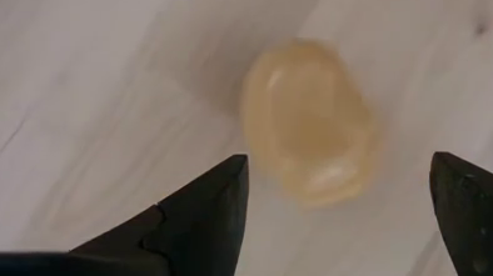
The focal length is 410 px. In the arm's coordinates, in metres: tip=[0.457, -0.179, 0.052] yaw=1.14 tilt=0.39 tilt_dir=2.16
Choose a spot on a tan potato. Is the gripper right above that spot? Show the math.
Tan potato: pixel (317, 175)
Spot straight below the gripper: (298, 150)
Gap right in the picture ≈ 0.006 m
Gap up in the picture ≈ -0.009 m
Picture right, in the arm's axes = (cos(yaw), sin(yaw)) = (cos(1.14), sin(1.14)) = (0.418, 0.909)
Picture up, in the arm's axes = (-sin(yaw), cos(yaw)) = (-0.909, 0.418)
Move = gap right × picture right + gap up × picture up = 0.006 × (0.418, 0.909) + (-0.009) × (-0.909, 0.418) = (0.011, 0.002) m
Target = tip + move = (0.457, -0.179) + (0.011, 0.002) = (0.468, -0.177) m
Length of the move = √(0.011² + 0.002²) = 0.011 m
Lined up (within 0.02 m)? 0.011 < 0.02, so yes
